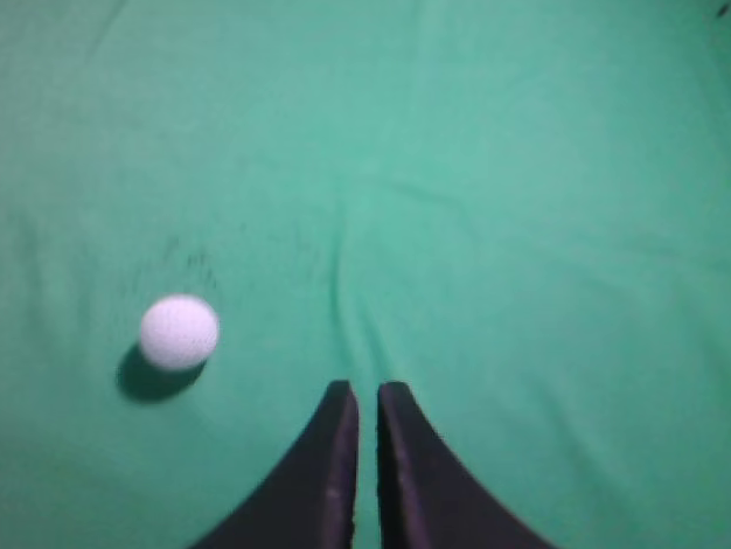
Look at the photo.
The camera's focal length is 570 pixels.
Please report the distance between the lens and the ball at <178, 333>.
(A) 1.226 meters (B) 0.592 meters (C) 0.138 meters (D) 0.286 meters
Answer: (D) 0.286 meters
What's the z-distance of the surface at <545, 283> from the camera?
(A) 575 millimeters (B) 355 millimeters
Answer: (B) 355 millimeters
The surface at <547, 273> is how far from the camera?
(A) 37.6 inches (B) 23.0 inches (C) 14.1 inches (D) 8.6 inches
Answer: (C) 14.1 inches
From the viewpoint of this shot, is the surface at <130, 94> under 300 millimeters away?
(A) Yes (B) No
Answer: (B) No
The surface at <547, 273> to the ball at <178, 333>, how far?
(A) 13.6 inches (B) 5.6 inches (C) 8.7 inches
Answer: (C) 8.7 inches
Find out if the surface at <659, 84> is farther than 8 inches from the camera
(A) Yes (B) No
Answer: (A) Yes
